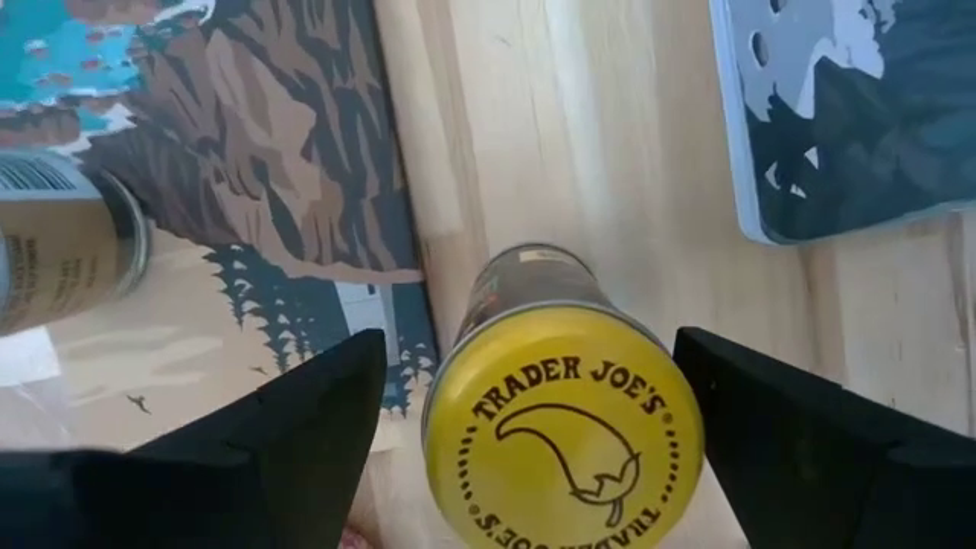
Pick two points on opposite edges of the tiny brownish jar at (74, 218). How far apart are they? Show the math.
Actual size ≈ 5.0 cm
Opposite edges: (74, 165), (74, 313)
Size in pixels = 313 − 165 = 148 px
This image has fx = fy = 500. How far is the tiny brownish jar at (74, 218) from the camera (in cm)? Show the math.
Depth = focal length × actual size ÷ size in pixels = 500 × 5.0 ÷ 148 = 16.9 cm
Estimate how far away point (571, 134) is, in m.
0.181
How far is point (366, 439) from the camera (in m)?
0.096
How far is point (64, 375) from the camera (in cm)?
20.3
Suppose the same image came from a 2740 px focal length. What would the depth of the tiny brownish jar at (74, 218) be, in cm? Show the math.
Depth = focal length × actual size ÷ size in pixels = 2740 × 5.0 ÷ 148 = 92.6 cm
